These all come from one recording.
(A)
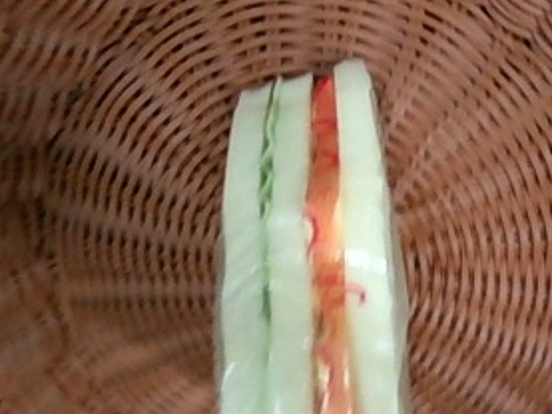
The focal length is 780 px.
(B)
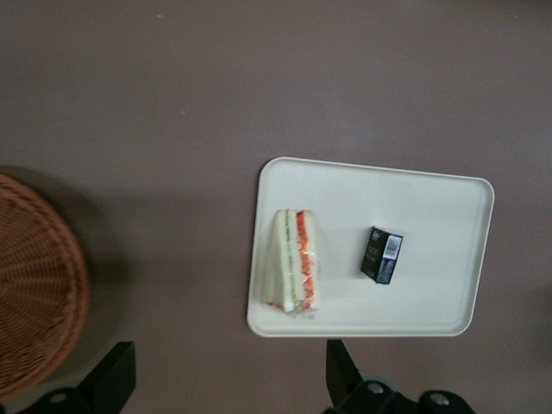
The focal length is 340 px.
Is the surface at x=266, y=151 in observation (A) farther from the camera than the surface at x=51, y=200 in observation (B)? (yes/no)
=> no
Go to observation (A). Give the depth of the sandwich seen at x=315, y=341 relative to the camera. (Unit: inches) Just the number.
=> 8.3
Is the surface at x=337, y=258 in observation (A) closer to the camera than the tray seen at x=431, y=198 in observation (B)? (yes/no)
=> yes
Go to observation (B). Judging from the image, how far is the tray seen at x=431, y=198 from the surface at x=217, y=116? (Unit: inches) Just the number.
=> 13.6
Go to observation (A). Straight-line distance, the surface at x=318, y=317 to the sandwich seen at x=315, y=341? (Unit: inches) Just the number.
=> 0.3
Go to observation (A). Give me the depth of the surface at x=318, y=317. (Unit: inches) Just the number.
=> 8.4
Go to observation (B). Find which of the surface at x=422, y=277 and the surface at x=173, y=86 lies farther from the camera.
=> surface at x=422, y=277
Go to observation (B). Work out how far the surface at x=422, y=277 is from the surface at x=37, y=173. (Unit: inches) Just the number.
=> 22.5
